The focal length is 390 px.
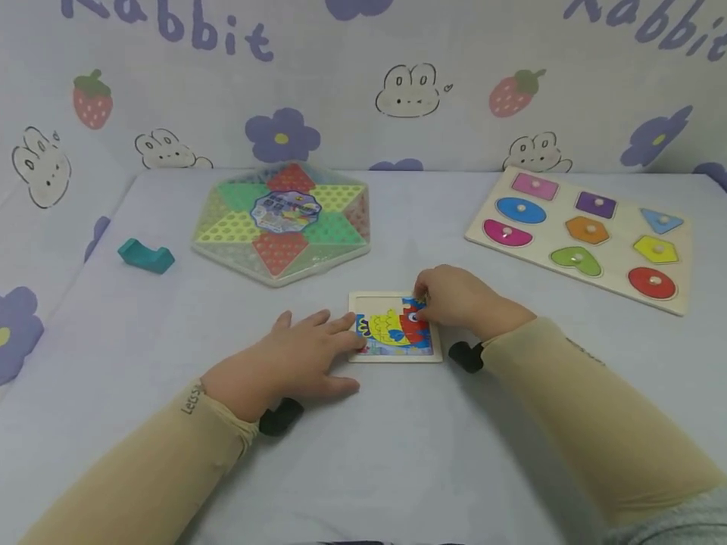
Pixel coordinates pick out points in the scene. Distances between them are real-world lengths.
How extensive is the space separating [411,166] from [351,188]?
5.12 inches

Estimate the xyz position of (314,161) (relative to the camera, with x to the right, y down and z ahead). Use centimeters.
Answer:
(-8.6, -21.5, 68.4)

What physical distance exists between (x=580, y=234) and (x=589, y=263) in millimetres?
63

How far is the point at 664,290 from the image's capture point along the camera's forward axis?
1.739 ft

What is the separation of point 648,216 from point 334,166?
51.6 centimetres

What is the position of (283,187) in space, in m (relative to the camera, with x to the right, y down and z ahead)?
(-0.131, -0.155, 0.644)

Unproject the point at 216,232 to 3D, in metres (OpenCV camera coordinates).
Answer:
(-0.216, -0.066, 0.575)

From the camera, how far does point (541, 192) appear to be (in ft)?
2.167

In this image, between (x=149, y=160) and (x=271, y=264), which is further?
(x=149, y=160)

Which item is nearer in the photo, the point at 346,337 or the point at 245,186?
the point at 346,337

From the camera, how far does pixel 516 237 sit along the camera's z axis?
23.22 inches

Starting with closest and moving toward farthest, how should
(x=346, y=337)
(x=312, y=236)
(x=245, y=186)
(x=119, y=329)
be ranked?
1. (x=346, y=337)
2. (x=119, y=329)
3. (x=312, y=236)
4. (x=245, y=186)

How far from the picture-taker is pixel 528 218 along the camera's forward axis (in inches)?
24.26

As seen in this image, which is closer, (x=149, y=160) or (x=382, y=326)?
(x=382, y=326)

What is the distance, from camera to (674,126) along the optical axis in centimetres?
66.2

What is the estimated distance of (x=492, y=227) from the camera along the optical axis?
60.3 cm

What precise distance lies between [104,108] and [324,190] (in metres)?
0.344

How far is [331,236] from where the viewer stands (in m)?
0.574

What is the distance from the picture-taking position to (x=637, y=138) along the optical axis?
66.5 centimetres

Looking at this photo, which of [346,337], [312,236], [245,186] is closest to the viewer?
[346,337]

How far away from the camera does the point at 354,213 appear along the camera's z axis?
23.96 inches

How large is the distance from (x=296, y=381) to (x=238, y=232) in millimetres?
295

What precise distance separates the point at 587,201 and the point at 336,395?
53.6 centimetres
